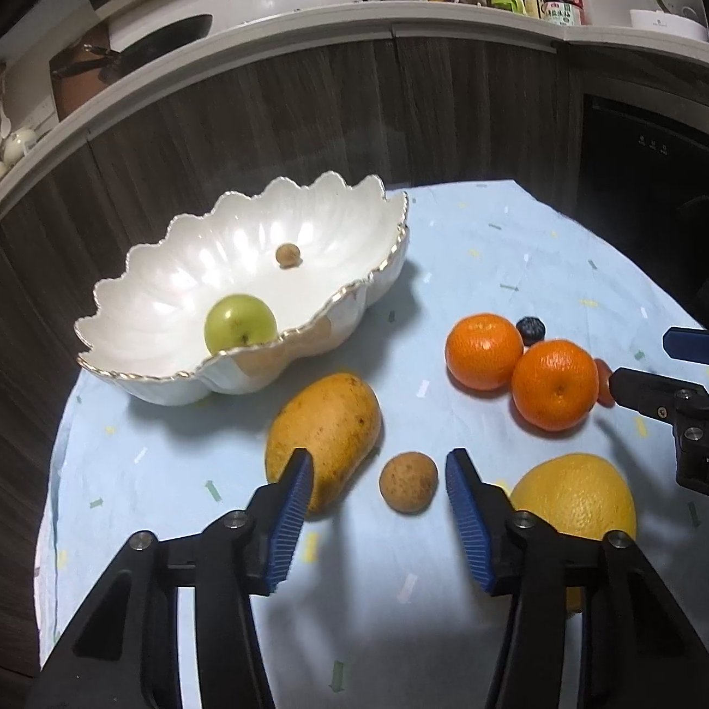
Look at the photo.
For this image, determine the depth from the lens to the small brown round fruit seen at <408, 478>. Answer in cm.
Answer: Around 13.7cm
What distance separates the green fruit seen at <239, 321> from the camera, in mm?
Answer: Around 186mm
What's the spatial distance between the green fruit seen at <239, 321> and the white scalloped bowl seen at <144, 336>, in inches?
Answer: Around 5.2in
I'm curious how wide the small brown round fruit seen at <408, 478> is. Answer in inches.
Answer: Around 1.0in
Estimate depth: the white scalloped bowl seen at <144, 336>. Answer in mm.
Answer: Around 241mm
